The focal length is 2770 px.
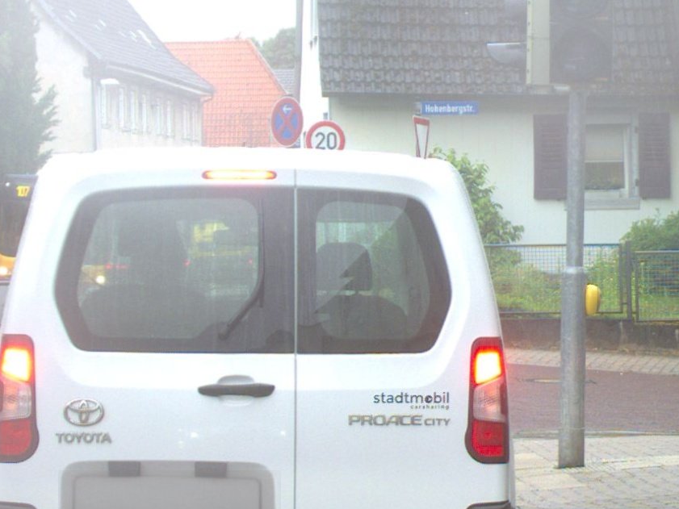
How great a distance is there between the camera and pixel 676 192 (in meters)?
41.2

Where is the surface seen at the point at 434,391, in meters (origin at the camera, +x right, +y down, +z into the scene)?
(0.30, 0.44, 8.85)

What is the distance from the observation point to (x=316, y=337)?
28.9 feet

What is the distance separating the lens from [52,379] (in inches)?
355

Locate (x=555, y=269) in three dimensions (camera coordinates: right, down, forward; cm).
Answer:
(279, 19, 3557)

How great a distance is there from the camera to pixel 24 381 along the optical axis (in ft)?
31.3

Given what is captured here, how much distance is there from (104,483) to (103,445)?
4.7 inches

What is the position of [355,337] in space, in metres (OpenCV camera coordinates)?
(0.05, 0.26, 8.83)

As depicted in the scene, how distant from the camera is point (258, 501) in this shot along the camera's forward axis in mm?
8793

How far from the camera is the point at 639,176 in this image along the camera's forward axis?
4182 cm

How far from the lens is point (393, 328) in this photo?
8865mm

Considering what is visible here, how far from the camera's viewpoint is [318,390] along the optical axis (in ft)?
28.9

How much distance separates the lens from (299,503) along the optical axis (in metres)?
8.81
